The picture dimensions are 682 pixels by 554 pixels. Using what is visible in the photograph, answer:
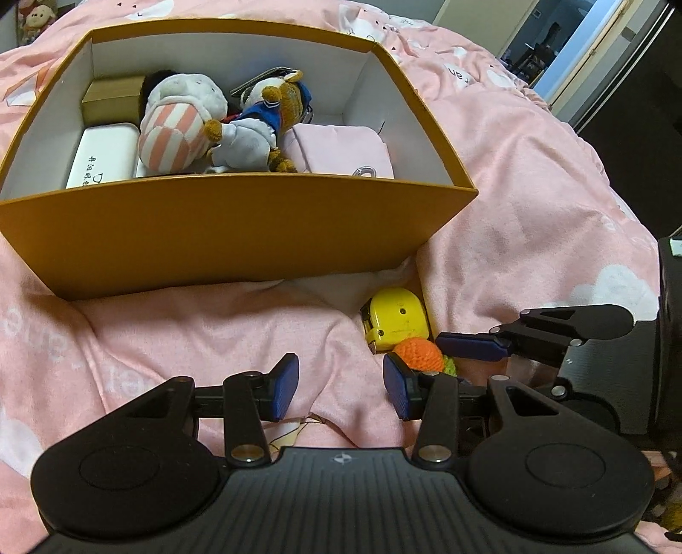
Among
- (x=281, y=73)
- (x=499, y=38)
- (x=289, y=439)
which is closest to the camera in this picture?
(x=289, y=439)

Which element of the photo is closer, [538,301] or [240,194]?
[240,194]

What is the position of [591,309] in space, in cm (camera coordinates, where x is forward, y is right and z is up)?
(16.1, 16.2, -1.5)

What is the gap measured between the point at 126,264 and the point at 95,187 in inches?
2.57

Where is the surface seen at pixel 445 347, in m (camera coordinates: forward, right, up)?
(0.221, 0.074, -0.045)

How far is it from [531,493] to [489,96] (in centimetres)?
38.4

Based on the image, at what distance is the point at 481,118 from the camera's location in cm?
27.2

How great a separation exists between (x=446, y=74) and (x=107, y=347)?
535 millimetres

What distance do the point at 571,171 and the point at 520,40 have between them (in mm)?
4276

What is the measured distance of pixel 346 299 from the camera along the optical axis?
256 mm

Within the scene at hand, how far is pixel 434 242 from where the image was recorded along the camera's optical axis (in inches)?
10.05

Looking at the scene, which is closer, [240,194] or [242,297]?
[240,194]

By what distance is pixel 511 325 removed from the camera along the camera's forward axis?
0.189m

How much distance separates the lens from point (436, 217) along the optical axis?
215mm

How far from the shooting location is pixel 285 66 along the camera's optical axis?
266mm

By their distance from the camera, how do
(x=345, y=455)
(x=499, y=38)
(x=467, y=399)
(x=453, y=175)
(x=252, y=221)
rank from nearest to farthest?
(x=345, y=455)
(x=467, y=399)
(x=252, y=221)
(x=453, y=175)
(x=499, y=38)

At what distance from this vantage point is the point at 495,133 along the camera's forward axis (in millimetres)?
268

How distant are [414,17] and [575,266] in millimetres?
2124

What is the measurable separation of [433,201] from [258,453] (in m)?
0.176

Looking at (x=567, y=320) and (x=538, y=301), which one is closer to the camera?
(x=567, y=320)

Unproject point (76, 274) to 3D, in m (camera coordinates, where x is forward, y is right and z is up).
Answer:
(0.144, -0.161, 0.007)

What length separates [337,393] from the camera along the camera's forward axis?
0.679ft

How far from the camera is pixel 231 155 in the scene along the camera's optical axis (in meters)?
0.221
